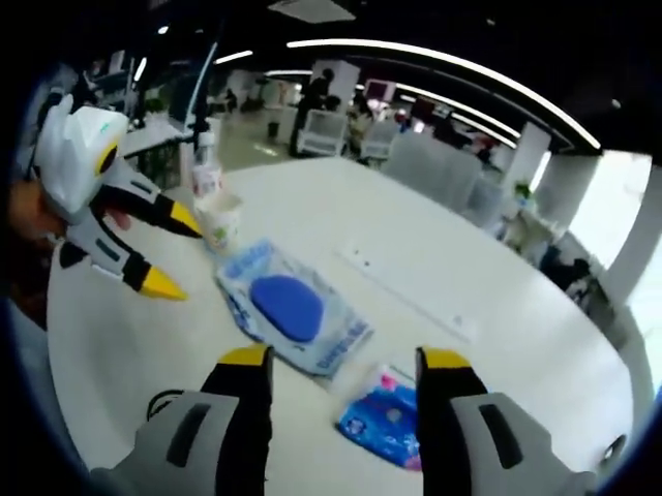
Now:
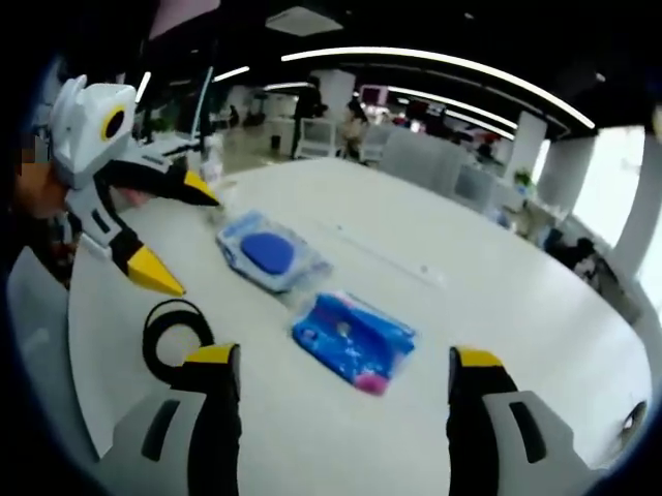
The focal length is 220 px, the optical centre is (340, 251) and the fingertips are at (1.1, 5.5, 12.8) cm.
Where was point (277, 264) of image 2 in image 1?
[304, 328]
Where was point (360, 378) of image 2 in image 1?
[410, 462]
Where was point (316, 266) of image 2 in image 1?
[352, 329]
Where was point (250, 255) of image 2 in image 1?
[266, 312]
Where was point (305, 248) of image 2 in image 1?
[335, 301]
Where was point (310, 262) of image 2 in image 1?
[344, 324]
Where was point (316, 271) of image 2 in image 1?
[353, 337]
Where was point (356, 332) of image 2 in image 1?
[407, 418]
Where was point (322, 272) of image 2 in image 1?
[360, 337]
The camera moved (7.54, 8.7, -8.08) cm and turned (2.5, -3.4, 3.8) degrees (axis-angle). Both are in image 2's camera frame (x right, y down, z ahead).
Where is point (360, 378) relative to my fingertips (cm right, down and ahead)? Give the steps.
Match in image 1: (410, 462)
Lens distortion: too large to triangulate
Depth: about 20.7 cm
Right of the camera: about 2.1 cm
Down from the camera: about 13.7 cm
From the fingertips = (right, down, depth) - fingertips = (2.1, 13.7, 20.7) - (1.1, 5.5, 12.8) = (1.0, 8.2, 7.9) cm
Between the fingers? no
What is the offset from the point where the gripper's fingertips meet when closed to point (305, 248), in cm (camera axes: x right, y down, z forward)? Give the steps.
Match in image 1: (335, 301)
Lens distortion: small
Without the rotation = (335, 301) rotated by (-2.5, 3.4, -3.8) degrees = (352, 311)
Disparity in y = 311 - 248 = 63 px
Pixels from centre = 311 - 251 = 60 px
Depth = (focal length * move down - pixels from centre * move ahead) / disparity = (220 * 8.7 - 60 * (-8.08)) / 63 = (1914 - (-484.8)) / 63 = 2398.8 / 63 = 38.1 cm
Right of the camera = (x - centre x) * depth / focal length = (305 - 340) * 38.1 / 220 = -6.1 cm
Down from the camera = (y - centre y) * depth / focal length = (248 - 251) * 38.1 / 220 = -0.5 cm
From the fingertips = (right, down, depth) - fingertips = (-6.1, -0.5, 38.1) - (1.1, 5.5, 12.8) = (-7.2, -6.0, 25.3) cm
Between the fingers? no
